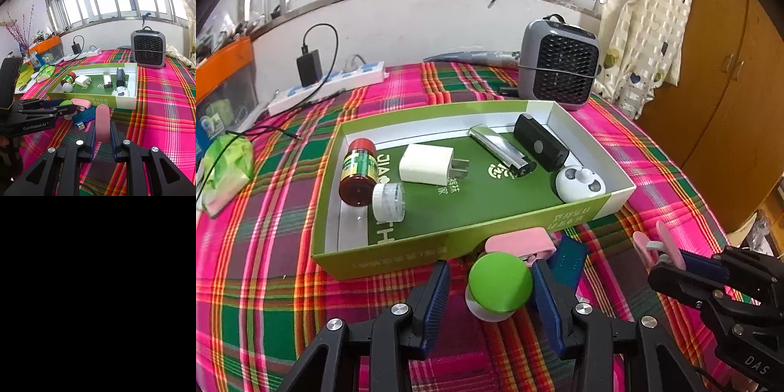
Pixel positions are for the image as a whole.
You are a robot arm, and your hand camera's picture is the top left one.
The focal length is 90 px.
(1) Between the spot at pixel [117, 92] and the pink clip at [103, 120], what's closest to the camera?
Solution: The pink clip at [103, 120] is nearer the lens.
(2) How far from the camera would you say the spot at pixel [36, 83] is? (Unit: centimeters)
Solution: The depth is 44.3 centimeters.
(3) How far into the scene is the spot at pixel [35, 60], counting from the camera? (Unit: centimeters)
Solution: 59.0 centimeters from the camera.
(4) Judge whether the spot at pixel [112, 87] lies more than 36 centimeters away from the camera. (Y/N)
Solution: N
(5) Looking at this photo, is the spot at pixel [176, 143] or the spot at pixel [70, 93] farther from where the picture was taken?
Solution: I'd go with the spot at pixel [70, 93].
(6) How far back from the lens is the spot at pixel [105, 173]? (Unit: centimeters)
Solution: 10.2 centimeters, roughly.
